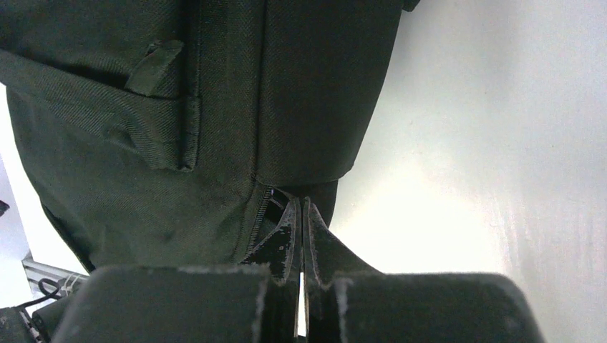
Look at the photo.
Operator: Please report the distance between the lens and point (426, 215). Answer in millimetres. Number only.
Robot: 185
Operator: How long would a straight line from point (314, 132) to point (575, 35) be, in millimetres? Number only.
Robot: 121
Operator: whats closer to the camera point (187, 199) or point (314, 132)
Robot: point (314, 132)
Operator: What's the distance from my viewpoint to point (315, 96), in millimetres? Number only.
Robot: 134
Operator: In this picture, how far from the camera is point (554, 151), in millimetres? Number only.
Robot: 146
